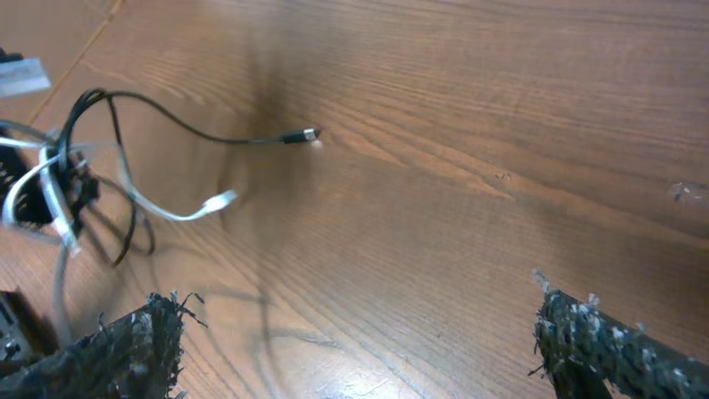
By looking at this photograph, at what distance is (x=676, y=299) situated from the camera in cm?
23.7

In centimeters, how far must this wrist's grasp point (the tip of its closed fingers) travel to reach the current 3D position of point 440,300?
22.3

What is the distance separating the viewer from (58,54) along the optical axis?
787 mm

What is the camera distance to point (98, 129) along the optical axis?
0.65 m

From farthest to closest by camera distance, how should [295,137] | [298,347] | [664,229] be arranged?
[295,137]
[298,347]
[664,229]

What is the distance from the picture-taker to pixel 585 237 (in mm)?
273

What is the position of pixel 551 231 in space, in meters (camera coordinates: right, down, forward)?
(0.159, 0.027, 0.284)

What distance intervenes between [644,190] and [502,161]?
10.4 cm

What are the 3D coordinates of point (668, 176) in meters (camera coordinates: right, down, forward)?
(0.237, -0.015, 0.266)

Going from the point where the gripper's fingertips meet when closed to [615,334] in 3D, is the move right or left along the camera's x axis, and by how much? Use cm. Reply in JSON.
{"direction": "right", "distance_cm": 5.2}

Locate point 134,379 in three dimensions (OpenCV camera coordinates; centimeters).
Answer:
(-5.0, 4.2, 8.1)

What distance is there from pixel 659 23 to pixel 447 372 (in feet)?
1.15

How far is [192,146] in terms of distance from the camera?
0.52 meters

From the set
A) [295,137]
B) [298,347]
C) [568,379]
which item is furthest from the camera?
[295,137]

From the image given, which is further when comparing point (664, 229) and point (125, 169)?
point (125, 169)

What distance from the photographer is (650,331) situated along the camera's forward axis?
23.7cm

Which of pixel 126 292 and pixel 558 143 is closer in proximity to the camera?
pixel 558 143

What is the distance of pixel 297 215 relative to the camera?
0.39 m

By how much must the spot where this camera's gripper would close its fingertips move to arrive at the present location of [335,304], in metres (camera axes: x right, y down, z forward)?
(-0.015, 0.065, 0.241)

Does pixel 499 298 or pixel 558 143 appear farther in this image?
pixel 558 143

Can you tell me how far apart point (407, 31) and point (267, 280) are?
33.1 cm

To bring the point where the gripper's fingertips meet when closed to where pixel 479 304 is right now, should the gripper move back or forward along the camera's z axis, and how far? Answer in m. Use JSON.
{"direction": "forward", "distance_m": 0.191}

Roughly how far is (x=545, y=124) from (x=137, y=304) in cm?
49.4

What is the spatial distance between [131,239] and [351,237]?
333 mm

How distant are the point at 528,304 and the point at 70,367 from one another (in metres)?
0.28

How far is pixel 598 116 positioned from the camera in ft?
0.99

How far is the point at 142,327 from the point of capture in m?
0.08
